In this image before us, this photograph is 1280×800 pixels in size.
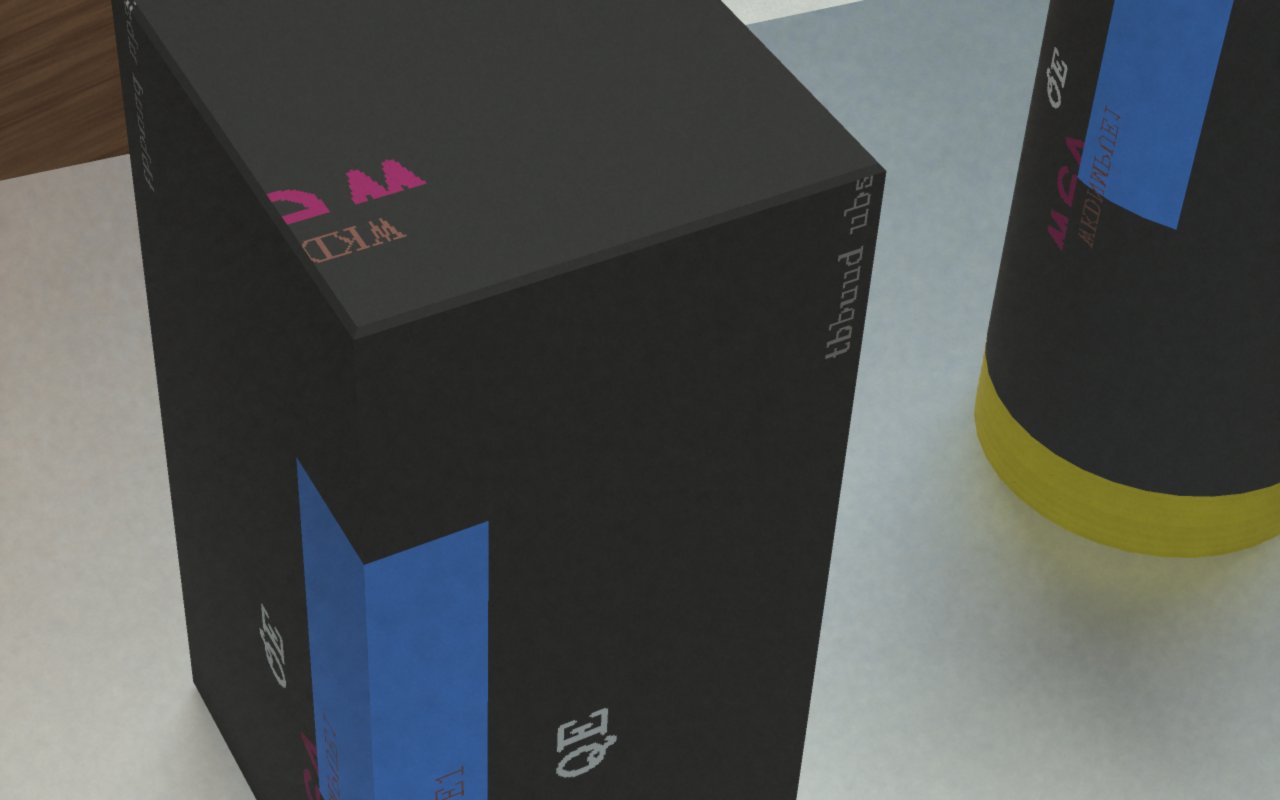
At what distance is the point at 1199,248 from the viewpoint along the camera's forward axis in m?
0.377

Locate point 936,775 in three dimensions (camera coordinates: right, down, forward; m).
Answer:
(0.046, 0.058, 0.386)

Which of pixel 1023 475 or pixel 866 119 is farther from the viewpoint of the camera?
pixel 866 119

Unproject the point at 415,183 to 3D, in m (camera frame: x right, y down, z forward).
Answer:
(-0.025, -0.024, 0.274)

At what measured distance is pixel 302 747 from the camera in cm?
33.6

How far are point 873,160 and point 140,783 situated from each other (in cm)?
16.5

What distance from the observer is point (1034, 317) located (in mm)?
408

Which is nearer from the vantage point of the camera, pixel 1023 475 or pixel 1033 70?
pixel 1023 475

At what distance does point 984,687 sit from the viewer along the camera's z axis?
1.309 feet

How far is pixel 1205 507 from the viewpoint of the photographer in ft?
1.357

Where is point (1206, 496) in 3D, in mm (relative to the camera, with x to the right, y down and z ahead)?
(94, 16, 412)

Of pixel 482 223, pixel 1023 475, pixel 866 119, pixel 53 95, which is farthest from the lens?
pixel 53 95

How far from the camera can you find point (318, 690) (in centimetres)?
31.7

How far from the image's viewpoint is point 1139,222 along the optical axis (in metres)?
0.379

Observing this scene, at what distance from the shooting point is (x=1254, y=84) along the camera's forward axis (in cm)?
35.5

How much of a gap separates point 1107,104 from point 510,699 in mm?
134

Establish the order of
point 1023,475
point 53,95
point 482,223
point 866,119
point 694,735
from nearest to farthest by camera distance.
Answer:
point 482,223 → point 694,735 → point 1023,475 → point 866,119 → point 53,95

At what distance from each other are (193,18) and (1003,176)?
0.238 metres

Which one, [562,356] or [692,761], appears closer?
[562,356]

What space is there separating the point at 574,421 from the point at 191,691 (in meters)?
0.134

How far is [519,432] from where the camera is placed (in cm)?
27.8

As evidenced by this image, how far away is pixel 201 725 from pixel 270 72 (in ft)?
0.443
